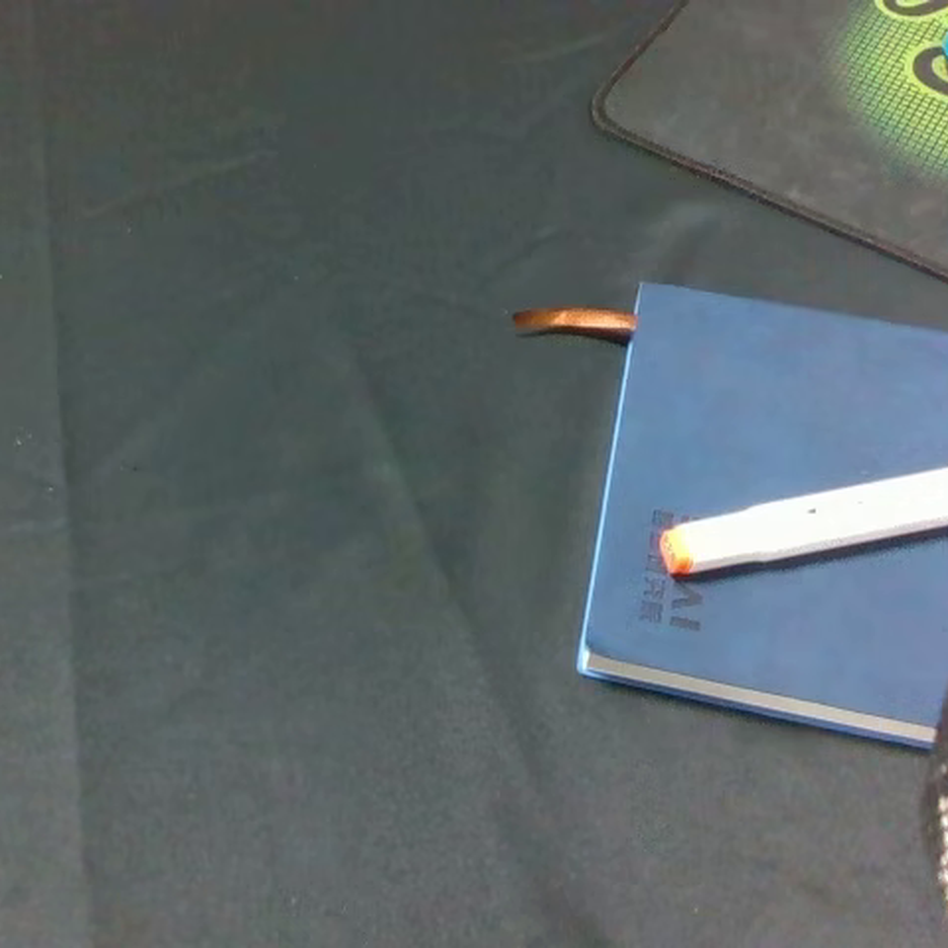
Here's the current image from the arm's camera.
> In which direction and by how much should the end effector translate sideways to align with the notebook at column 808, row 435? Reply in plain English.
0.139 meters right, approximately.
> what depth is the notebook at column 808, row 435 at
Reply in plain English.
Estimated at 0.399 meters.
